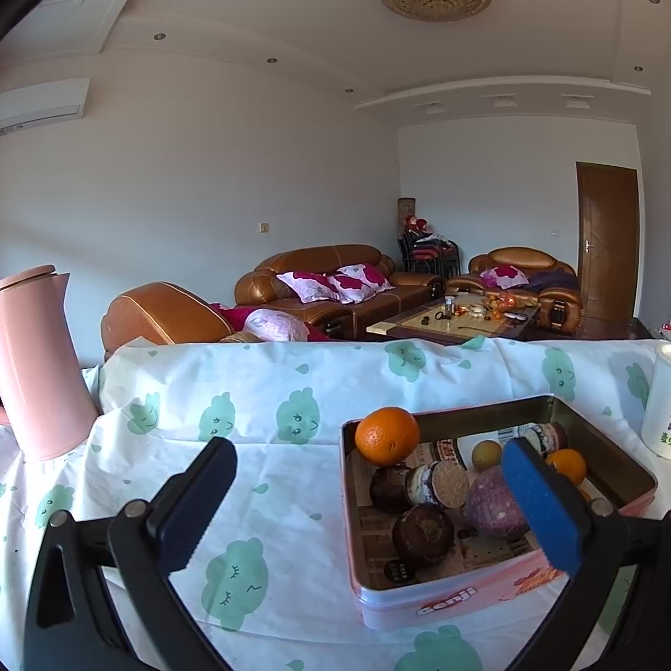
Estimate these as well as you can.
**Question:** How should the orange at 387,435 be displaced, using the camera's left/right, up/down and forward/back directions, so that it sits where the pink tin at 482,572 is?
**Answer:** Right: 39mm, down: 42mm and back: 101mm

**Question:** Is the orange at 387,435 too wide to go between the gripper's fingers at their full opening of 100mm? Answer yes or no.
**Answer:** No

